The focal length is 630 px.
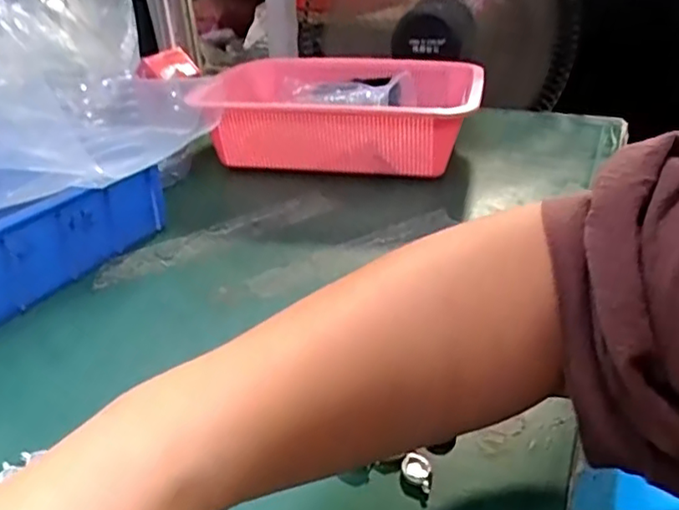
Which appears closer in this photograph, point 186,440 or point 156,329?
point 186,440

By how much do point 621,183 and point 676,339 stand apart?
61 millimetres

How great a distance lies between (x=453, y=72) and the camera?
70.9 cm

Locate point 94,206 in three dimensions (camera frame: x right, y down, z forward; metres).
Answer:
(-0.187, -0.037, 0.481)

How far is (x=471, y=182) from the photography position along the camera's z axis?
63.6cm

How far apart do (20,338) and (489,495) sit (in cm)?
30.7

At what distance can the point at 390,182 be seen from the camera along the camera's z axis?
63.4 centimetres

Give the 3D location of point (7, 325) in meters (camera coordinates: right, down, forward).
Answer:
(-0.225, 0.048, 0.427)

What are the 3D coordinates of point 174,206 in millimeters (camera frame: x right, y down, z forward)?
(-163, -48, 622)

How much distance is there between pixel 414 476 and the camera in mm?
301

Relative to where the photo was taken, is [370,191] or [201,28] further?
[201,28]

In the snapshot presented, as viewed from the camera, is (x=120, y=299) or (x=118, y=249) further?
(x=118, y=249)

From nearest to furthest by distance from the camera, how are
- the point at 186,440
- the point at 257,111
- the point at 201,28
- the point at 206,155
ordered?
the point at 186,440 → the point at 257,111 → the point at 206,155 → the point at 201,28

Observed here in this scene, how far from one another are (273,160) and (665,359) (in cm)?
47.6

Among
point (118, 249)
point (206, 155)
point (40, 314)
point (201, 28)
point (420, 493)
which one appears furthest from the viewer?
point (201, 28)

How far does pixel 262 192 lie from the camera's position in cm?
63.1

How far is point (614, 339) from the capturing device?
0.745 feet

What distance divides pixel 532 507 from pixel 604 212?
0.144m

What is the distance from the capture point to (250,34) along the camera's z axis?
1769 millimetres

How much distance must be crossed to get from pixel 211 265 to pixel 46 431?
0.612 ft

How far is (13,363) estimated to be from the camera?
39.0 cm

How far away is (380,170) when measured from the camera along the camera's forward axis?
634 millimetres

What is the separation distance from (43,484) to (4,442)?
19.2 centimetres
